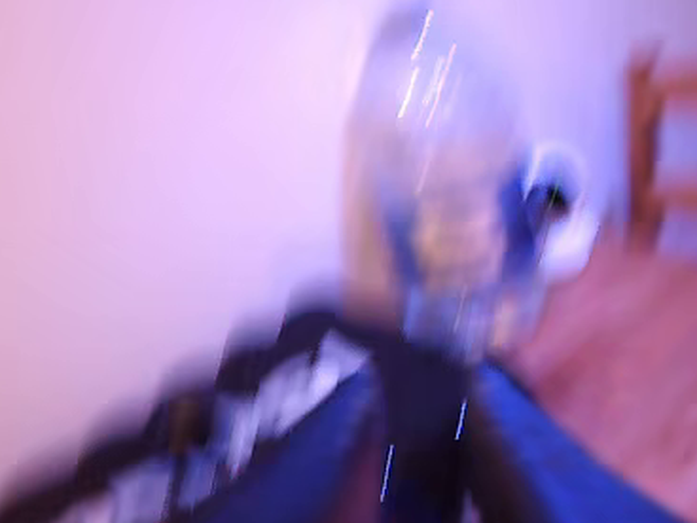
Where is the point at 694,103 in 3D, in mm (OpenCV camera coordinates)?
(376, -172, 907)

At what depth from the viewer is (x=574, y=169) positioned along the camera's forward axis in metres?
1.031

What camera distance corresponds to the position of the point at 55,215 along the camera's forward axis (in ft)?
2.105

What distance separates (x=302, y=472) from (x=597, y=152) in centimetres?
101.6

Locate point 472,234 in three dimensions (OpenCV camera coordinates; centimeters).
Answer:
(10.9, -2.4, 74.6)

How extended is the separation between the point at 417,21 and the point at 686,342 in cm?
37.3

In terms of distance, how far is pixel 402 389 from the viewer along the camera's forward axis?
620 mm

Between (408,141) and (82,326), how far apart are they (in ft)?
0.990

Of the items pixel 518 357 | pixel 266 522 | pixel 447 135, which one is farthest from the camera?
pixel 518 357

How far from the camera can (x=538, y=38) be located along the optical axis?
0.931 m

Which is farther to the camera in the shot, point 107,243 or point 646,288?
point 646,288

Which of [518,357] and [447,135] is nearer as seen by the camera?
[447,135]

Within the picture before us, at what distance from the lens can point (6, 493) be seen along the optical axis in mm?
649

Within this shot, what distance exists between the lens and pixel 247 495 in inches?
3.68

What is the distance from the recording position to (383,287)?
844mm

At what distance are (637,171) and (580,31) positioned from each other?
0.177 meters

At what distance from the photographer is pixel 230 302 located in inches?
29.73

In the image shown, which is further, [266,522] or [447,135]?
[447,135]

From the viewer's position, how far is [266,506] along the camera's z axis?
0.091 m

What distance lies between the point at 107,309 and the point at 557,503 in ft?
2.080

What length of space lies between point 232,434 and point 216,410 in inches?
1.47

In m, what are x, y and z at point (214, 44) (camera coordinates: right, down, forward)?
(-0.106, -0.172, 0.676)

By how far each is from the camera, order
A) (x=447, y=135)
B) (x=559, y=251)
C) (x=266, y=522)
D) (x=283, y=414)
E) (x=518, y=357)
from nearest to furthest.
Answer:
(x=266, y=522)
(x=283, y=414)
(x=447, y=135)
(x=518, y=357)
(x=559, y=251)
